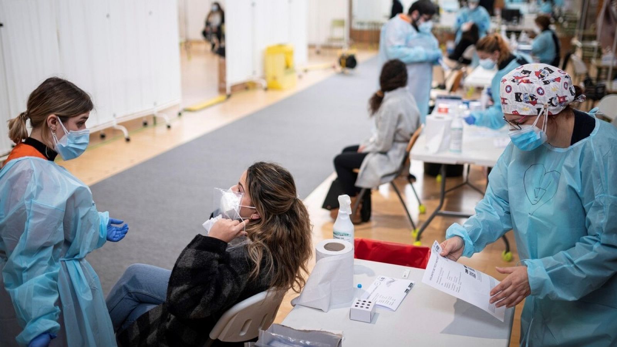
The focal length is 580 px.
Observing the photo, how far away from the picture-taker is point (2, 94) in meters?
5.08

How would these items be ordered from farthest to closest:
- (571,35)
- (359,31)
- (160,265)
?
(359,31) → (571,35) → (160,265)

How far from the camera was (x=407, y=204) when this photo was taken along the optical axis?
5059 millimetres

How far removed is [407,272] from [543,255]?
22.2 inches

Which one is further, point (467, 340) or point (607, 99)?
point (607, 99)

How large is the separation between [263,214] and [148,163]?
418cm

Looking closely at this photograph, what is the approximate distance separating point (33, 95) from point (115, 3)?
179 inches

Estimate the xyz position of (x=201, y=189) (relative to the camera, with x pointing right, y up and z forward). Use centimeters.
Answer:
(-98, -15, 527)

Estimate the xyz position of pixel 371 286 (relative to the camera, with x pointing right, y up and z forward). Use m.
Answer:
(0.24, -0.44, 2.24)

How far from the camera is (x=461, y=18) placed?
10.1 meters

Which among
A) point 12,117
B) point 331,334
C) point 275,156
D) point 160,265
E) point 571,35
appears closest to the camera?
point 331,334

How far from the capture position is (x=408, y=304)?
2117 mm

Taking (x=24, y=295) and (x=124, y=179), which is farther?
(x=124, y=179)

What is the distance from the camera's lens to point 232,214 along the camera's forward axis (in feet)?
7.14

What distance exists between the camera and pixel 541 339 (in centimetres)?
211

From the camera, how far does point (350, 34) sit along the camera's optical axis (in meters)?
17.4

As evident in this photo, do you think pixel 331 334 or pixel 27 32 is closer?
pixel 331 334

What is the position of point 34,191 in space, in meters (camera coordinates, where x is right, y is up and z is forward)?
(-0.97, -0.06, 2.03)

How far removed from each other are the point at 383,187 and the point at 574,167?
11.8 ft

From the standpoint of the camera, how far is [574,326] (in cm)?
200

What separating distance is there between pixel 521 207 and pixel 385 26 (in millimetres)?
4509

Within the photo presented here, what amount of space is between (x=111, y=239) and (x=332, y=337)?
1135mm

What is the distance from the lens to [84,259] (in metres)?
2.26
